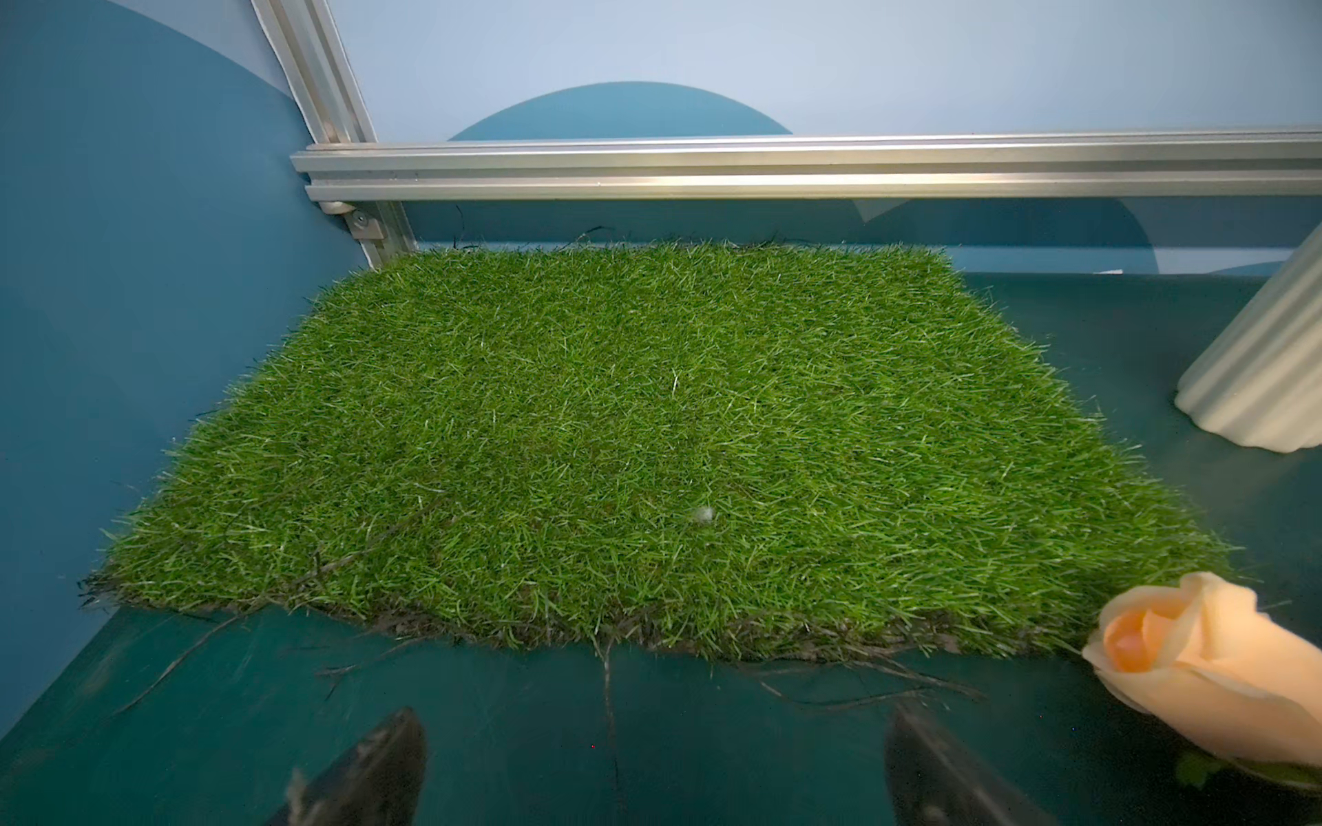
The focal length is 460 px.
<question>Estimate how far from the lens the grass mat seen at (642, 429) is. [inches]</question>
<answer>9.2 in</answer>
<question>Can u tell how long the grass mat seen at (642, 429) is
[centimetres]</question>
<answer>48.1 cm</answer>
